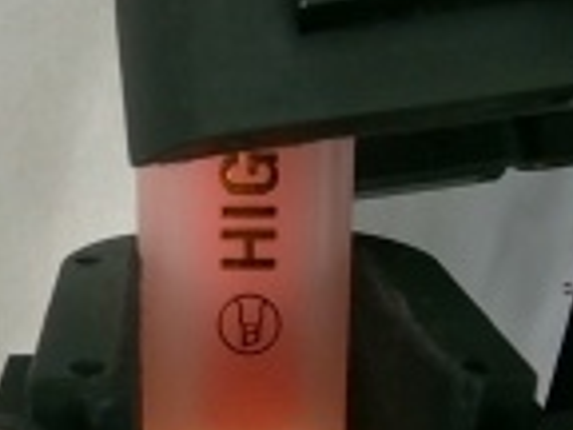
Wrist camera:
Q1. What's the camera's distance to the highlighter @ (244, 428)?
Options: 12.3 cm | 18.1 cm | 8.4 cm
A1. 8.4 cm

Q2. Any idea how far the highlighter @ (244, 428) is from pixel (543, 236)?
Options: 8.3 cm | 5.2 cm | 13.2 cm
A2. 13.2 cm

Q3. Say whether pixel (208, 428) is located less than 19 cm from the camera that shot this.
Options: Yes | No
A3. Yes

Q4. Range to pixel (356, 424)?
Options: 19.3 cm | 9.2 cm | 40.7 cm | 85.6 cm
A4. 9.2 cm

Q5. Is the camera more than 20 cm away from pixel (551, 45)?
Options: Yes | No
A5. No

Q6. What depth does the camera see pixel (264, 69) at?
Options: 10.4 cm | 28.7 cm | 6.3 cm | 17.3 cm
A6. 6.3 cm

